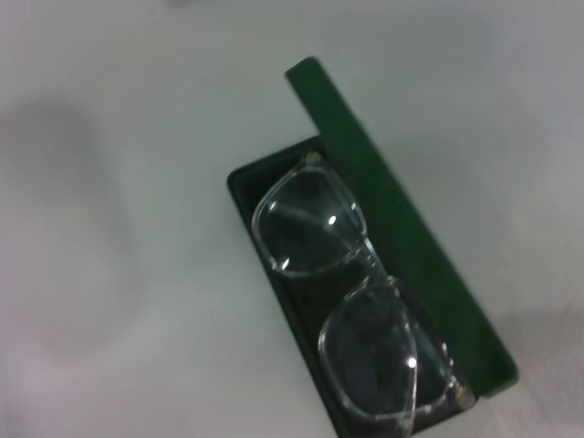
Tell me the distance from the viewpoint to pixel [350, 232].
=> 276mm
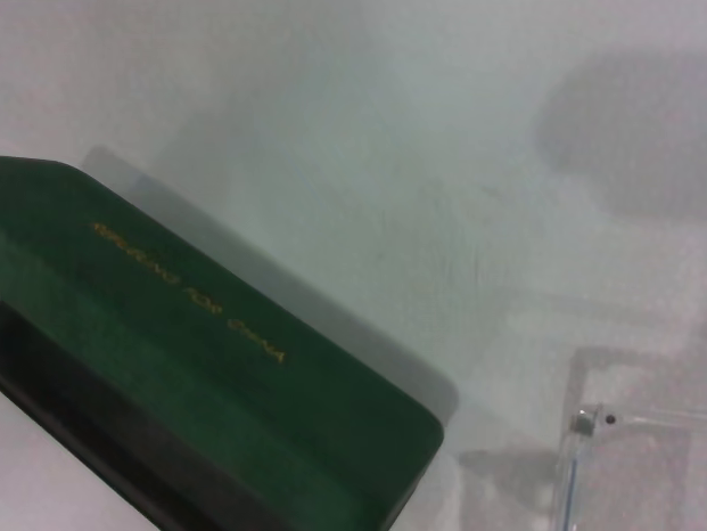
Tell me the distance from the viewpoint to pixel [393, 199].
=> 236mm
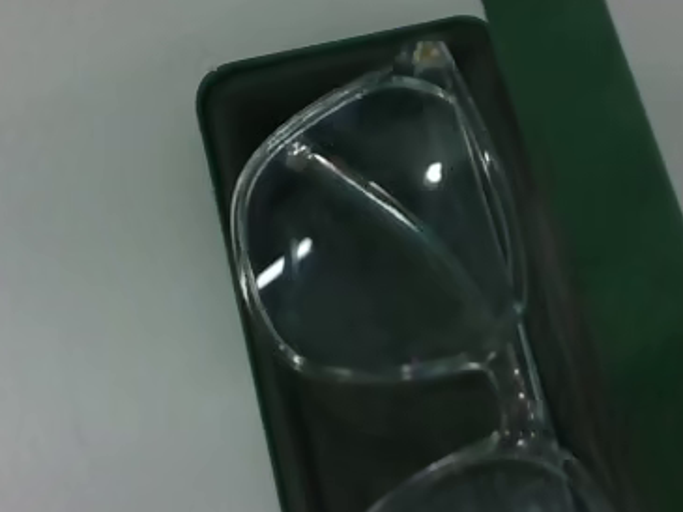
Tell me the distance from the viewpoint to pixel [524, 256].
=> 213mm
